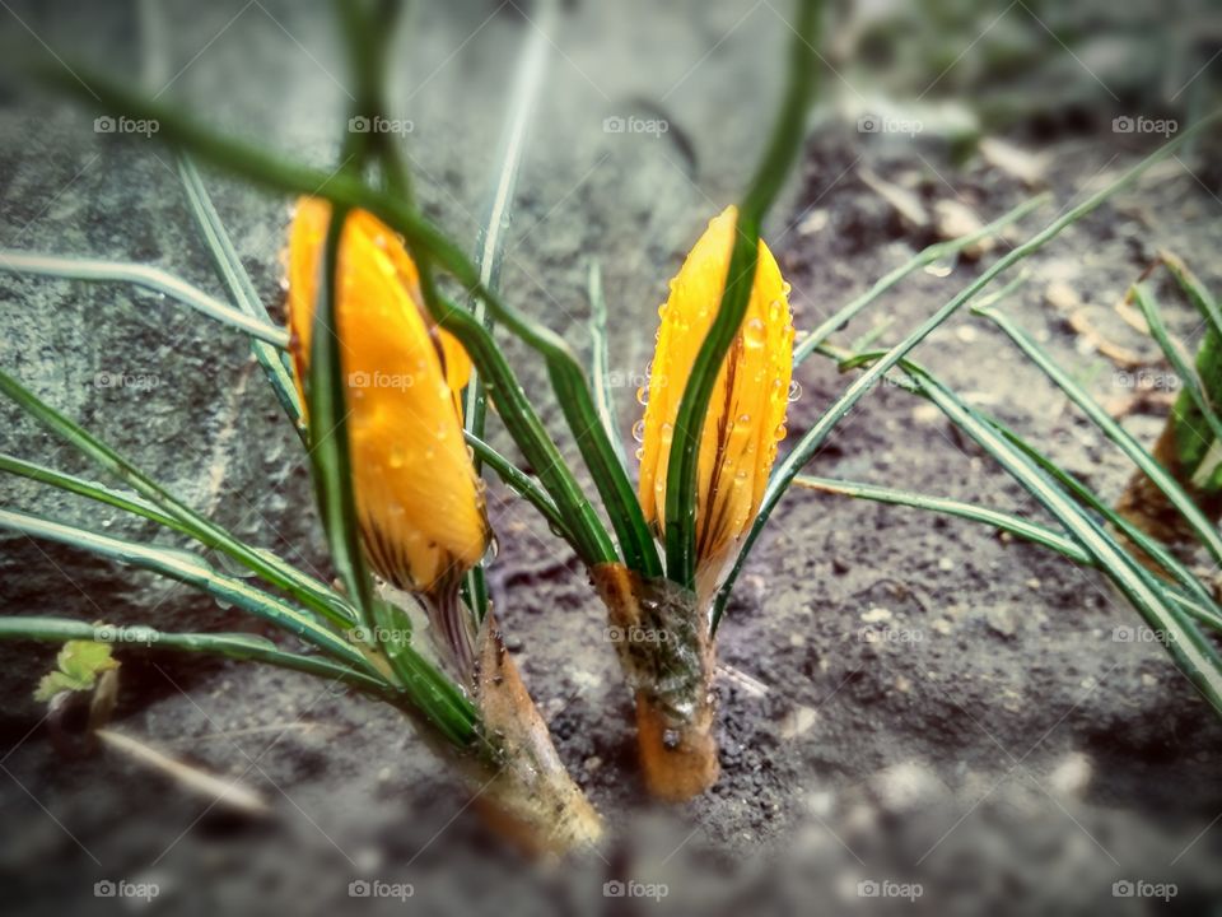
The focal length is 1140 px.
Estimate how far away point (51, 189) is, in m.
0.140
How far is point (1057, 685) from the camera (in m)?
0.132
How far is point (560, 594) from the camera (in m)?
0.159
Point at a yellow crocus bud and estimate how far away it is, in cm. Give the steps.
Location: (395, 400)
Opposite edges: (326, 201), (448, 583)
Span in the image = sqrt((448 - 326)**2 + (583 - 201)**2) = 401 px
True span ~ 3.1 cm
Depth = focal length * true span / span in the image = 1140 * 3.1 / 401 = 8.8 cm
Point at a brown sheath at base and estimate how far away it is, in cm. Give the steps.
Location: (523, 762)
Opposite edges: (485, 619), (559, 853)
Span in the image = sqrt((559 - 485)**2 + (853 - 619)**2) = 245 px
True span ~ 2.3 cm
Depth = focal length * true span / span in the image = 1140 * 2.3 / 245 = 10.7 cm
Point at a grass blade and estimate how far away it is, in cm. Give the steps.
Location: (447, 316)
Opposite edges: (55, 66), (656, 550)
Span in the image = sqrt((656 - 55)**2 + (550 - 66)**2) = 772 px
True span ~ 5.8 cm
Depth = focal length * true span / span in the image = 1140 * 5.8 / 772 = 8.6 cm
